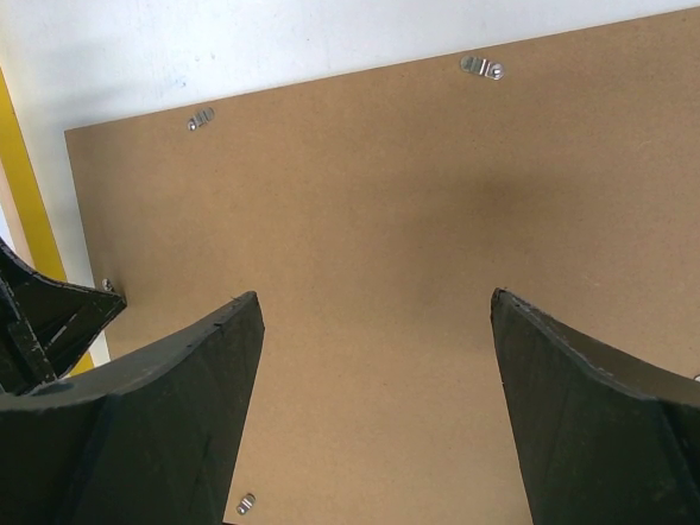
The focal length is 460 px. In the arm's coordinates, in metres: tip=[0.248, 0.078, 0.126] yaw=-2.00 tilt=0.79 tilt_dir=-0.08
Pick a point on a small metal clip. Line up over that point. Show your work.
Small metal clip: pixel (473, 64)
Where the gripper would land: (432, 246)
Gap right in the image: about 0.020 m
Gap up in the image: about 0.096 m
Image right, in the arm's axes = (cos(yaw), sin(yaw)) = (cos(-2.00), sin(-2.00)) = (-0.416, -0.909)
Image up, in the arm's axes = (-sin(yaw), cos(yaw)) = (0.909, -0.416)
Move = gap right * image right + gap up * image up = 0.020 * (-0.416, -0.909) + 0.096 * (0.909, -0.416) = (0.079, -0.058) m
Target = tip + move = (0.248, 0.078) + (0.079, -0.058) = (0.327, 0.020) m
Length of the move = sqrt(0.079^2 + (-0.058)^2) = 0.098 m
Already lined up (within 0.02 m)? 0.098 >= 0.02, so no
